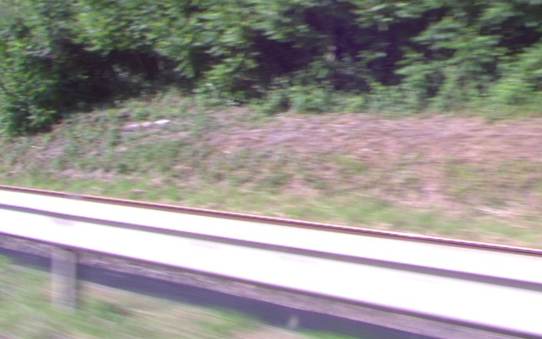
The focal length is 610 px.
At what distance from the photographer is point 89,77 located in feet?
74.3

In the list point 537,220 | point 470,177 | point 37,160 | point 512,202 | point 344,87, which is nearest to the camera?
point 537,220

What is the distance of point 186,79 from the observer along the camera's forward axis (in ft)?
68.3

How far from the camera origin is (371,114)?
15.4 m

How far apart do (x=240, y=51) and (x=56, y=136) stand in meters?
7.46

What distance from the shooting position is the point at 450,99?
13.8 metres

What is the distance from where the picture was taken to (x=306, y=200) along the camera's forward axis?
12895 mm

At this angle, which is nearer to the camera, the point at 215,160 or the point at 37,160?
the point at 215,160

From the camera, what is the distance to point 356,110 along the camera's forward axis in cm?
1579

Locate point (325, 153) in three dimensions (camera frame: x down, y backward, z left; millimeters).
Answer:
(-349, -14139, -1262)

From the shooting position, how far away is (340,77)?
16804 millimetres

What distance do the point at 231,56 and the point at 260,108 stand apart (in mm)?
1676

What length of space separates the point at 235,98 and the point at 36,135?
7709mm

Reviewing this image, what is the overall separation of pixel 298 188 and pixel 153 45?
8.13 metres

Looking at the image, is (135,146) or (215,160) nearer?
(215,160)

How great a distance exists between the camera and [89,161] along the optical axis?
1900 centimetres

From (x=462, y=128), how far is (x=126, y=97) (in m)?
13.4

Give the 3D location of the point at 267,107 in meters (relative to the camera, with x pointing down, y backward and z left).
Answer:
(-1.67, -17.53, 0.07)

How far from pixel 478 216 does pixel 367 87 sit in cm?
645

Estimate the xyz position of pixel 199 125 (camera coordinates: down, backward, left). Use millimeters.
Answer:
(-1252, -18291, 1999)

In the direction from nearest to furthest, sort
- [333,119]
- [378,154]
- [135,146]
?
[378,154]
[333,119]
[135,146]

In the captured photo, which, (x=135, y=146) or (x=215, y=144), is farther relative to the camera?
(x=135, y=146)

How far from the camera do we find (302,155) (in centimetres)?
1446
